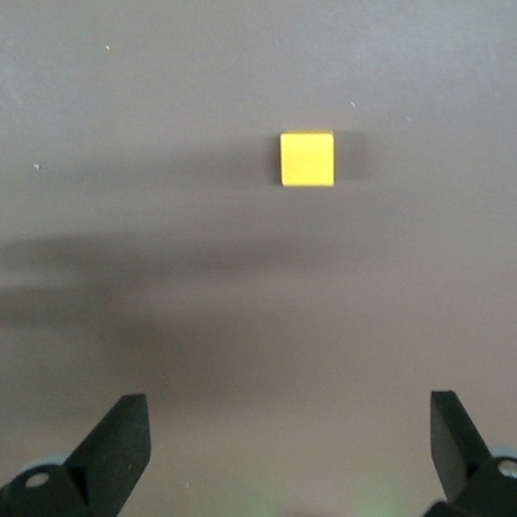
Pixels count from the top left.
Please tell me the depth of the yellow block as seen from the camera. Reply in plain English.
=> Approximately 46.8 centimeters.
Using the camera on the wrist, should the hand be nudged up or down to point right at the yellow block? Reply in plain English.
=> That's a move up.
